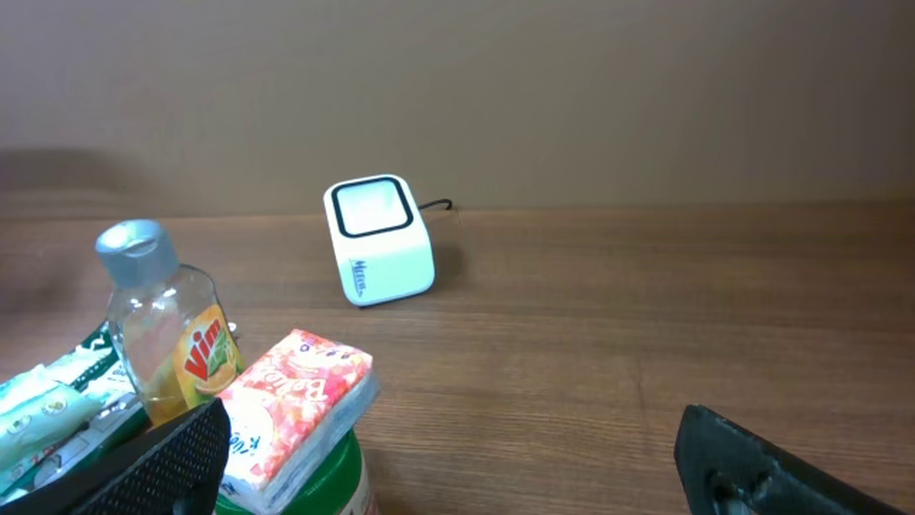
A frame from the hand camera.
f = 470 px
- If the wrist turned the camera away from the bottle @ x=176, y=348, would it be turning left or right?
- right
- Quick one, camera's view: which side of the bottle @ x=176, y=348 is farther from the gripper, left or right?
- left
